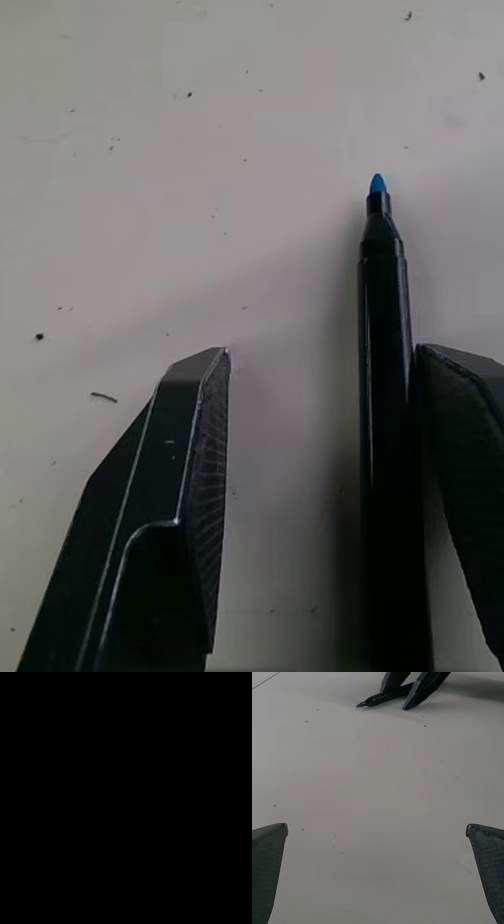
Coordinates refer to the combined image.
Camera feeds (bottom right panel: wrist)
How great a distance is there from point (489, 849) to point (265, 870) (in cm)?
7.2

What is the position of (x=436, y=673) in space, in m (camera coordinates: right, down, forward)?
(0.062, -0.132, 0.293)

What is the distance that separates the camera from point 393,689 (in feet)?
1.014

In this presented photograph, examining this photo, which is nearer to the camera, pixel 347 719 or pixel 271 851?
pixel 271 851

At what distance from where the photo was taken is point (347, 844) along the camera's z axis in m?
0.161

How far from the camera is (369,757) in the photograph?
0.756 ft

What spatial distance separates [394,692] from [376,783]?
14.5 cm

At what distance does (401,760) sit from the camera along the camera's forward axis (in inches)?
9.07

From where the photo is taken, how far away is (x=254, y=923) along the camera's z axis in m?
0.066

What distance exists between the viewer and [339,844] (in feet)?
0.526

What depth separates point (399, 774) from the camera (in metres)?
0.217

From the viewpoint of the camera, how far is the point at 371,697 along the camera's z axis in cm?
29.4

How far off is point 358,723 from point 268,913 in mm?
221

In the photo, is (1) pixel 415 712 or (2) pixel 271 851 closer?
(2) pixel 271 851

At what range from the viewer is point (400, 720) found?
0.277 metres

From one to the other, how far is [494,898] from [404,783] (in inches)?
5.23

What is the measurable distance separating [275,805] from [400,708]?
178 millimetres

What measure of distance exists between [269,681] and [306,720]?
11.4 cm

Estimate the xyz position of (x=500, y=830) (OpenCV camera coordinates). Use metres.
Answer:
(0.042, 0.011, 0.093)

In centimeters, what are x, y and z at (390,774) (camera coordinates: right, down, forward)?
(1.0, -1.8, 21.7)
